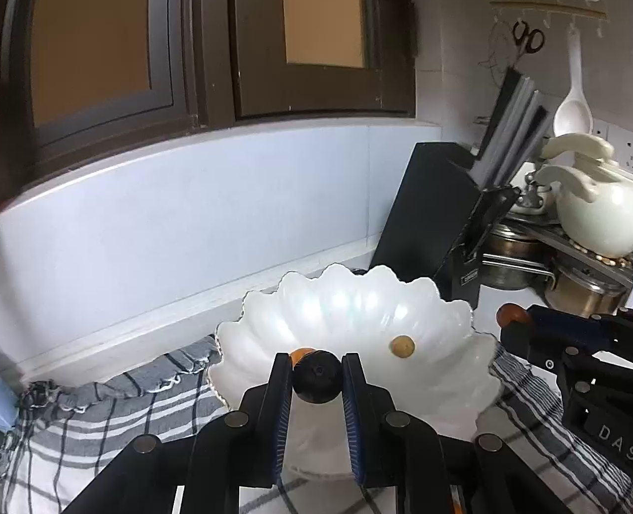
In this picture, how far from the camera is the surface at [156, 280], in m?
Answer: About 0.34m.
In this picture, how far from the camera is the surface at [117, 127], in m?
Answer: About 0.35m.
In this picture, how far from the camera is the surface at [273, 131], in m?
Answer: About 0.35m.
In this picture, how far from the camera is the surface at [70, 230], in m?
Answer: About 0.25m.
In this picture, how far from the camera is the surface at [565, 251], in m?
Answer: About 0.33m.
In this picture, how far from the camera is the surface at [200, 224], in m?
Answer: About 0.35m.
